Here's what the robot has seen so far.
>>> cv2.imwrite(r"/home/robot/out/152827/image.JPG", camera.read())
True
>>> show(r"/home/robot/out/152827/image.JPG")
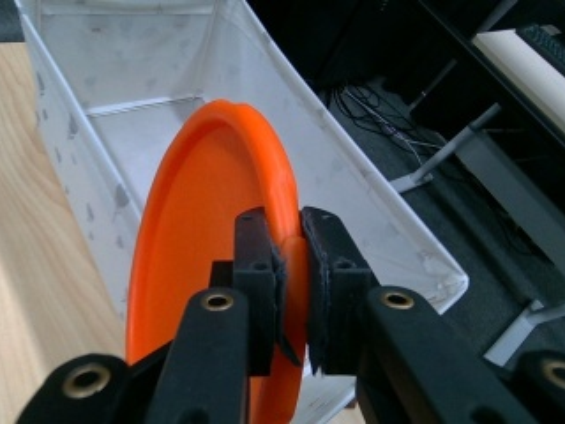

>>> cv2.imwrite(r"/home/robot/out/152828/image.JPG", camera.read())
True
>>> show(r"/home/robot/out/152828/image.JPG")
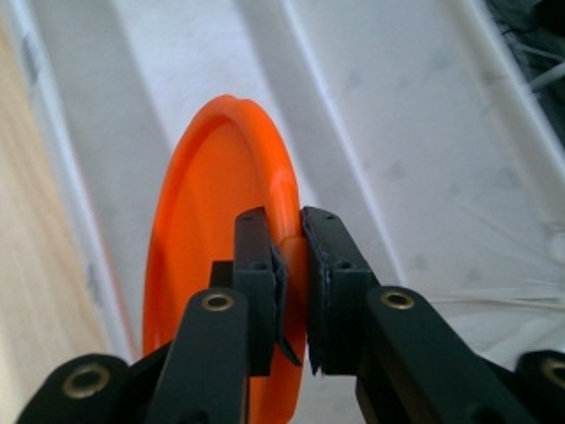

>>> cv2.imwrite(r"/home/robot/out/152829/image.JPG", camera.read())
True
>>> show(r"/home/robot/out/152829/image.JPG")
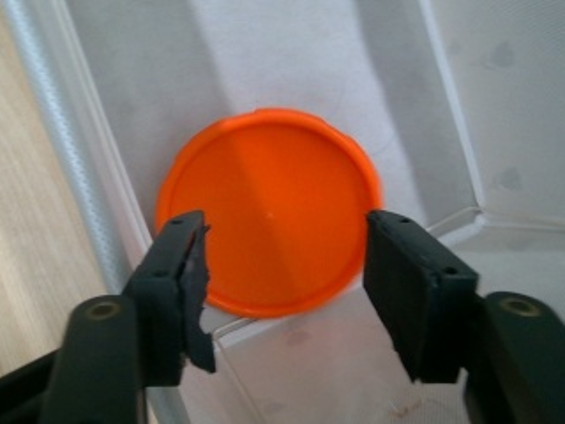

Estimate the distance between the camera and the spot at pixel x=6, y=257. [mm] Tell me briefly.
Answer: I'd say 238 millimeters.
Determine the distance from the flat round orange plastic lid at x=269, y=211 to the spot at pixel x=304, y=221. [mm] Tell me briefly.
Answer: The distance is about 24 millimeters.
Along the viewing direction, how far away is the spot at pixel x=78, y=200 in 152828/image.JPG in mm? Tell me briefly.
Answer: 139 millimeters.
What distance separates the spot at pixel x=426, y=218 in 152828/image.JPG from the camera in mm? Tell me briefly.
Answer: The spot at pixel x=426, y=218 in 152828/image.JPG sits about 364 millimeters away.
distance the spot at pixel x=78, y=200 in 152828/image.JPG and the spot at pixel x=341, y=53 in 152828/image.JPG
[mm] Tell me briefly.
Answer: Around 328 millimeters, point to point.
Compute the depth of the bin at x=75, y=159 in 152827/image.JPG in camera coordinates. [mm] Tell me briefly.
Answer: It's 354 millimeters away.
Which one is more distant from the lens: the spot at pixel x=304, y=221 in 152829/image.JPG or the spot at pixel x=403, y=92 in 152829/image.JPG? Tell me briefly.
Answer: Probably the spot at pixel x=403, y=92 in 152829/image.JPG.
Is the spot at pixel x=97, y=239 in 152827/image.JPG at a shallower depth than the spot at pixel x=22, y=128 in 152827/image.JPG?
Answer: Yes.
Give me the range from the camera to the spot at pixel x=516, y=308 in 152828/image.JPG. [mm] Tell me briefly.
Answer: Around 284 millimeters.
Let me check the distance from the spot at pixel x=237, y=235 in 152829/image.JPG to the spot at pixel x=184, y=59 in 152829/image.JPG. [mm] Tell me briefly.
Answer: I get 135 millimeters.
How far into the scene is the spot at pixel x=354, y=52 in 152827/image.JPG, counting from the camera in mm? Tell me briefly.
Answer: Depth: 1880 millimeters.
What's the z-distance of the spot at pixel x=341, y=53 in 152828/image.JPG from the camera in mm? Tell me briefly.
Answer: Roughly 394 millimeters.
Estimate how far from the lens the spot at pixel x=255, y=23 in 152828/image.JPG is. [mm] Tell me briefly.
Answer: 418 millimeters, roughly.
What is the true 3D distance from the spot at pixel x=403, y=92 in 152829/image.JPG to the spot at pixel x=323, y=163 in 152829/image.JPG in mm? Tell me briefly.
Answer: roughly 127 millimeters
